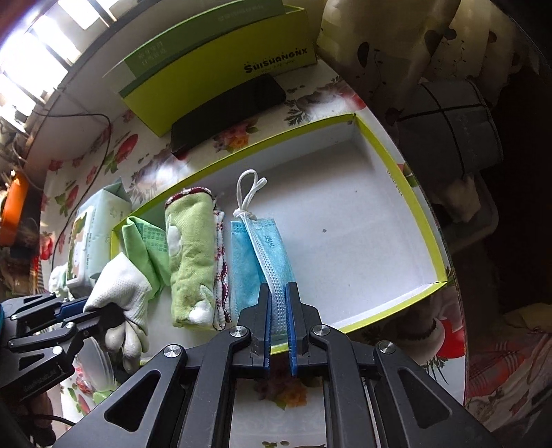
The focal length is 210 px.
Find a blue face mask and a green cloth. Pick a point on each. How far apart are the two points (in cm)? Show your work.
Blue face mask: pixel (259, 257), depth ≈ 12.2 cm
Green cloth: pixel (188, 216), depth ≈ 15.4 cm
Difference in the image plane ≈ 6.4 cm
Depth difference = 15.4 - 12.2 = 3.2 cm
Distance = √(difference in the image plane² + depth difference²) = √(6.4² + 3.2²) = 7.2 cm
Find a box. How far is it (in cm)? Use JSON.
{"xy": [188, 86], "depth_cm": 21.8}
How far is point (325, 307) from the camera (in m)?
0.146
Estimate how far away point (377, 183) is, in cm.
15.9
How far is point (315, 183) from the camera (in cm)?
17.6
